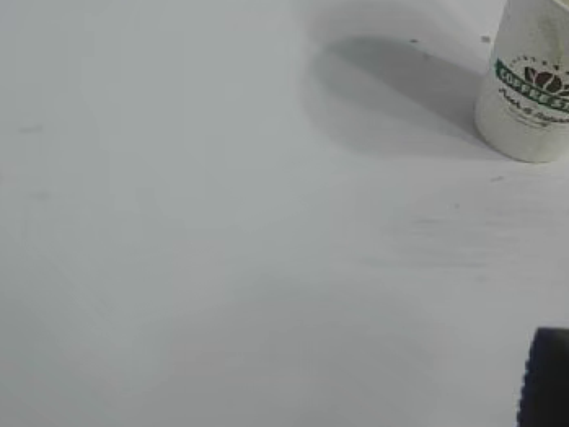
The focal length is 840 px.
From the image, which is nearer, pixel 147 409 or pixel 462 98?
pixel 147 409

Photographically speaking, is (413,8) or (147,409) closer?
(147,409)

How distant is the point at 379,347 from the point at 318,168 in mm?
108

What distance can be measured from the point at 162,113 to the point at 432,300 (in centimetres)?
18.0

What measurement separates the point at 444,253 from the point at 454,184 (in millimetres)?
46

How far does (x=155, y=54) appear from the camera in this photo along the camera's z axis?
49.8cm

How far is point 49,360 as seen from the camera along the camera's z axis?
381mm

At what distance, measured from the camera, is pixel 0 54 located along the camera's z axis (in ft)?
1.589

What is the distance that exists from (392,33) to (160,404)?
0.279m

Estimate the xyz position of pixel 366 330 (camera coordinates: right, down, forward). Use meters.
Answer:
(0.039, 0.056, 0.407)

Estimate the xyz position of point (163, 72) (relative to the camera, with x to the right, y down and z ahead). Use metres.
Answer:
(-0.071, -0.083, 0.490)

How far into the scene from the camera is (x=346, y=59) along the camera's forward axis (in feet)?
1.678

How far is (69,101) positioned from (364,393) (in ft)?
0.751

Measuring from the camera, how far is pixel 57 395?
37.3 cm

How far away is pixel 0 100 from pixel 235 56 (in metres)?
0.139

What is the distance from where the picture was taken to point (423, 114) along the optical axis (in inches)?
19.34

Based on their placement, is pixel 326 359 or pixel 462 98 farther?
pixel 462 98

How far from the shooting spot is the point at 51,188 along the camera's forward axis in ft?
1.425

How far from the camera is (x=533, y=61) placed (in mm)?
418

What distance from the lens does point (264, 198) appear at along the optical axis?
445 mm

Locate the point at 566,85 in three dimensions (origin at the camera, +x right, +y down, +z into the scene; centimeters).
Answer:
(13.7, -6.2, 41.9)
